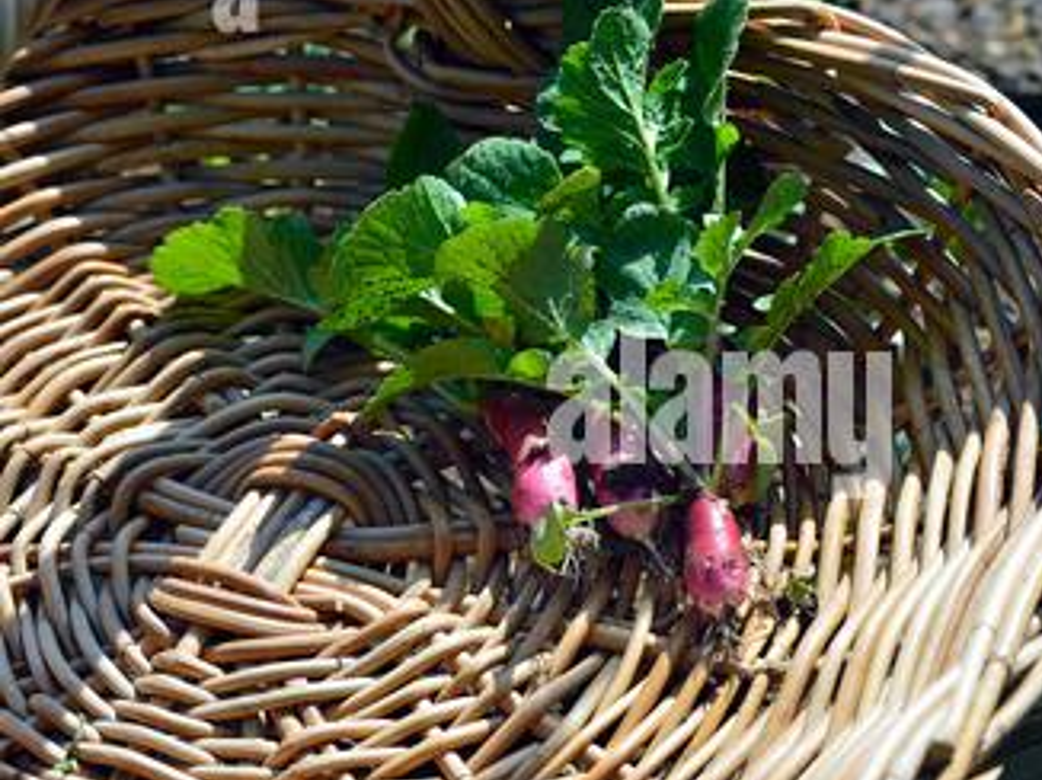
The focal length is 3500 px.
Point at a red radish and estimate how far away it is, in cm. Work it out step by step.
Position in the image: (532, 458)
Edge pixels: (503, 394), (551, 509)
Apparent span = √((551 - 503)² + (509 - 394)²) = 125 px
True span ≈ 4.3 cm
Depth = focal length · true span / apparent span = 3500 · 4.3 / 125 = 120.4 cm
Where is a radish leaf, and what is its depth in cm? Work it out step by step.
Position in the image: (506, 174)
Edge pixels: (445, 171), (560, 177)
Apparent span = √((560 - 445)² + (177 - 171)²) = 115 px
True span ≈ 3.9 cm
Depth = focal length · true span / apparent span = 3500 · 3.9 / 115 = 118.7 cm
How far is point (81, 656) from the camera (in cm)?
117.3
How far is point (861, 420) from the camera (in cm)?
123.4
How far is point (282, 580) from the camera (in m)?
1.191
